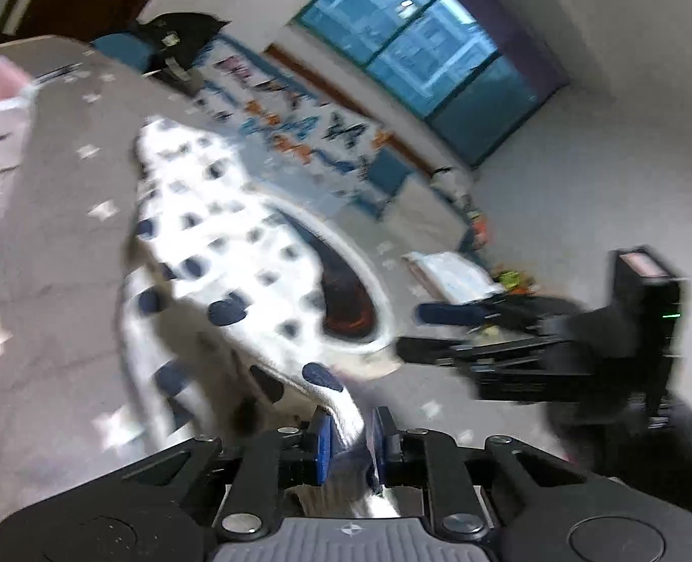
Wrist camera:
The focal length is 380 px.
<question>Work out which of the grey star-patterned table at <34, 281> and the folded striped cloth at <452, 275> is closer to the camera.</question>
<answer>grey star-patterned table</answer>
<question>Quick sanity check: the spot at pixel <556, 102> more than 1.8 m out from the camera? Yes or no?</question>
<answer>yes</answer>
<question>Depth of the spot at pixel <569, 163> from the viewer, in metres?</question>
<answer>2.44</answer>
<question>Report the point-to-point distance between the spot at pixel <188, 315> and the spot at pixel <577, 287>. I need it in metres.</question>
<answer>2.35</answer>
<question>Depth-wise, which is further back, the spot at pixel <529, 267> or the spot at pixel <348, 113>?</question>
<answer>spot at pixel <529, 267></answer>
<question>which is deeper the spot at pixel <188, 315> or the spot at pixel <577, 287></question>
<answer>spot at pixel <577, 287></answer>
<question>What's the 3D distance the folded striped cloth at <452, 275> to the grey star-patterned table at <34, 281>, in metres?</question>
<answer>0.75</answer>
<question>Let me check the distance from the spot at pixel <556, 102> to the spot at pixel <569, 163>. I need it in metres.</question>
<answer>0.84</answer>
